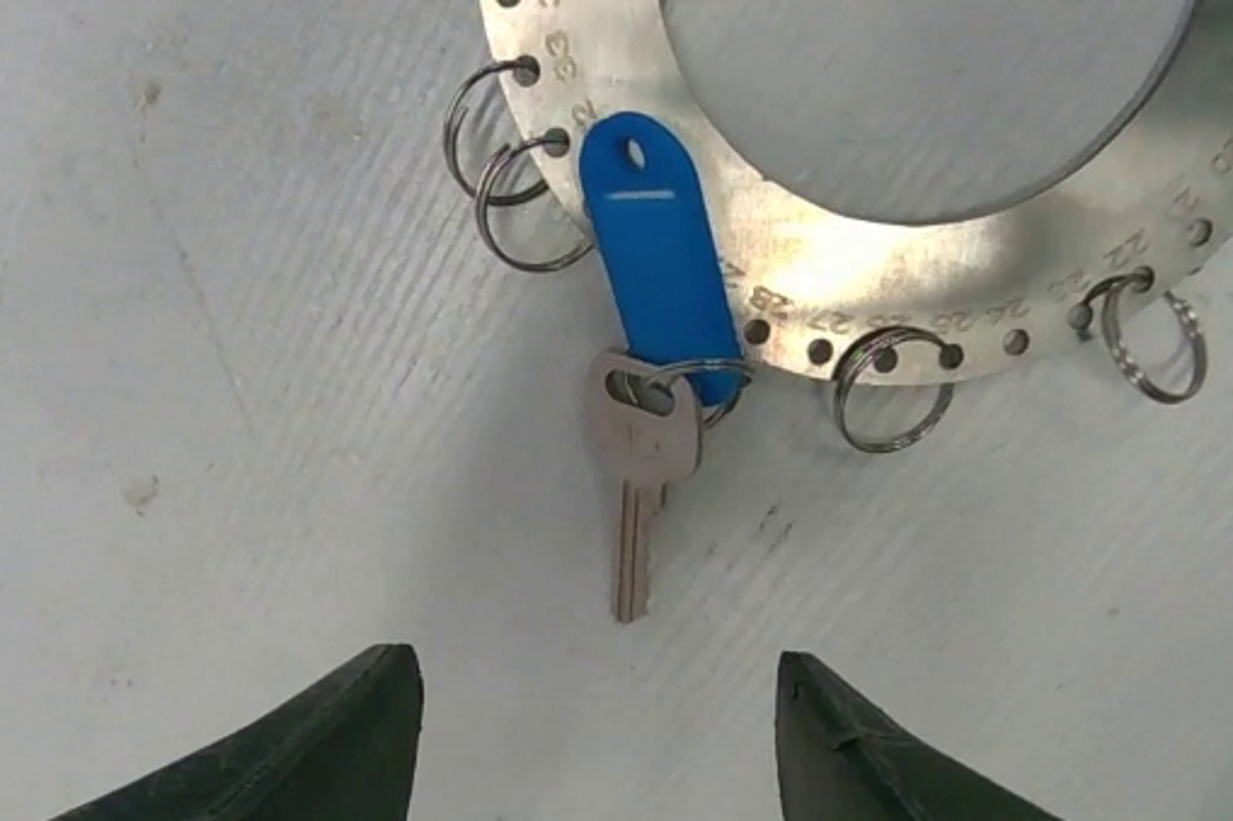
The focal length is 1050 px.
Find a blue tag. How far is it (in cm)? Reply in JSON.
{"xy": [657, 231], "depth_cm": 16.5}
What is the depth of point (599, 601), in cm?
20.5
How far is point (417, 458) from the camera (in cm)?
19.6
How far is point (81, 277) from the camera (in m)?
0.19
